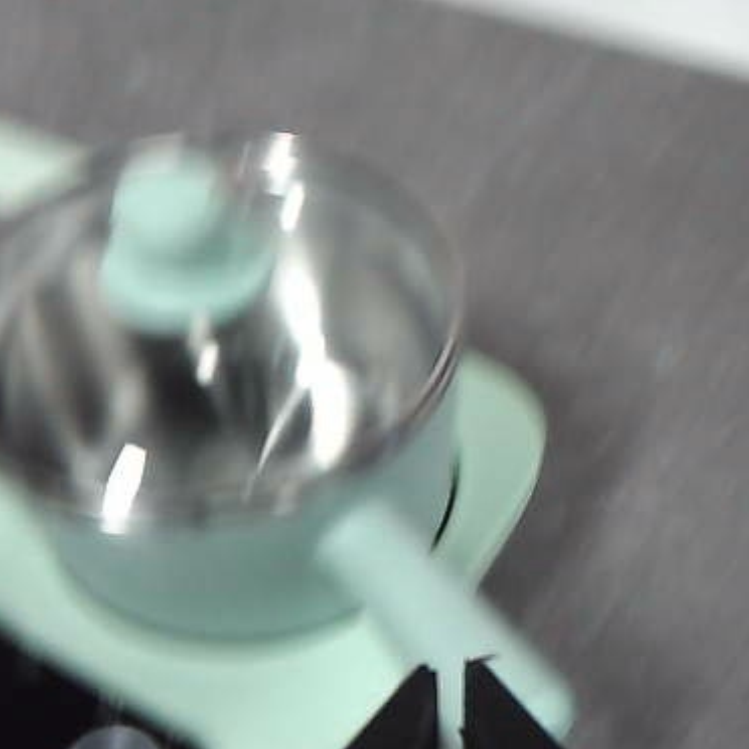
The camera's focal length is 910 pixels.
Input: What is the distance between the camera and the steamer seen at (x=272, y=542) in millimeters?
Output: 251 millimeters.
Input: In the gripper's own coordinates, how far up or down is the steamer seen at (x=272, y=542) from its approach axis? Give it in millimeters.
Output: 36 millimeters down.
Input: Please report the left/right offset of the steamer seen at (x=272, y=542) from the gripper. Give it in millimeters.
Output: 49 millimeters left.
